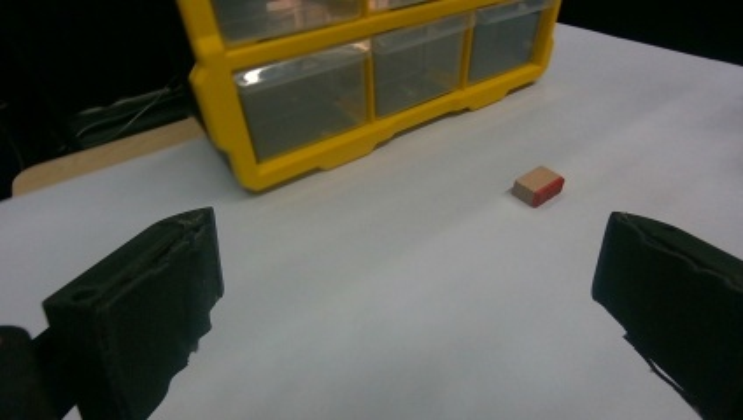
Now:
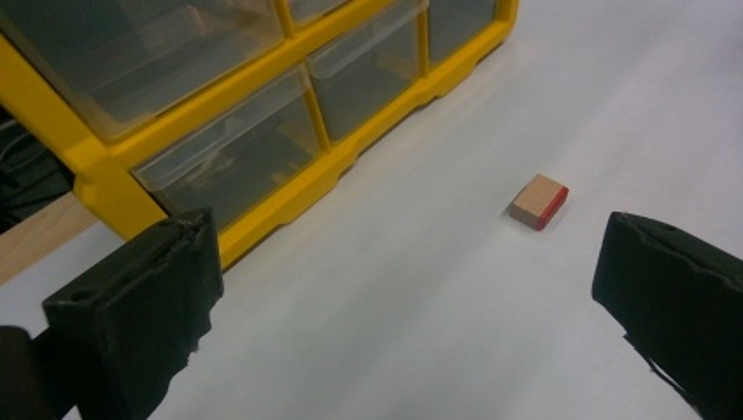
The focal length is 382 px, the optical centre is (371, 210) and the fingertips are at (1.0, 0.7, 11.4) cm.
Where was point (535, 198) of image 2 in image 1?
[534, 180]
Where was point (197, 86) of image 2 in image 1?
[292, 29]
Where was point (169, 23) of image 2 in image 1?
out of view
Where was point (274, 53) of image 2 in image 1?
[350, 23]
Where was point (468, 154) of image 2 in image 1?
[486, 150]
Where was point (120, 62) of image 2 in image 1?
out of view
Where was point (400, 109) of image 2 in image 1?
[436, 107]
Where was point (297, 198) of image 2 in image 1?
[337, 150]
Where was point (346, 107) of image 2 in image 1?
[393, 90]
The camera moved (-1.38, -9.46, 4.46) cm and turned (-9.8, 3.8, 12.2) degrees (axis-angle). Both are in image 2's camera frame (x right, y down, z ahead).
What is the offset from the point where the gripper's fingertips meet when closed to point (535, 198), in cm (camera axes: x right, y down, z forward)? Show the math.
Match in image 1: (534, 180)
Lens distortion: small
Without the rotation = (534, 180) rotated by (9.8, -3.8, -12.2) degrees = (493, 83)
Parallax in y = 83 − 198 = -115 px
Pixels from centre = 83 − 210 = -127 px
Depth = (focal length × move down − pixels from centre × move ahead) ÷ parallax = (382 × (-9.46) − (-127) × 4.46) ÷ (-115) = (-3613.72 − (-566.42)) ÷ (-115) = -3047.3 ÷ (-115) = 26.5 cm
Right of the camera = (x − centre x) × depth ÷ focal length = (535 − 371) × 26.5 ÷ 382 = 11.4 cm
Down from the camera = (y − centre y) × depth ÷ focal length = (198 − 210) × 26.5 ÷ 382 = -0.8 cm
From the fingertips = (right, down, depth) − fingertips = (11.4, -0.8, 26.5) − (1.0, 0.7, 11.4) = (10.4, -1.5, 15.1) cm
If I closed now, would that point be between the fingertips? no
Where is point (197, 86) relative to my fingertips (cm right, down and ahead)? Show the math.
Match in image 1: (292, 29)
Lens distortion: small
Without the rotation = (292, 29) rotated by (9.8, -3.8, -12.2) degrees = (207, -36)
Parallax in y = -36 − 86 = -122 px
Pixels from centre = -36 − 210 = -246 px
Depth = (focal length × move down − pixels from centre × move ahead) ÷ parallax = (382 × (-9.46) − (-246) × 4.46) ÷ (-122) = (-3613.72 − (-1097.16)) ÷ (-122) = -2516.56 ÷ (-122) = 20.6 cm
Right of the camera = (x − centre x) × depth ÷ focal length = (197 − 371) × 20.6 ÷ 382 = -9.4 cm
Down from the camera = (y − centre y) × depth ÷ focal length = (86 − 210) × 20.6 ÷ 382 = -6.7 cm
From the fingertips = (right, down, depth) − fingertips = (-9.4, -6.7, 20.6) − (1.0, 0.7, 11.4) = (-10.4, -7.4, 9.2) cm
If I closed now, would that point be between the fingertips? no
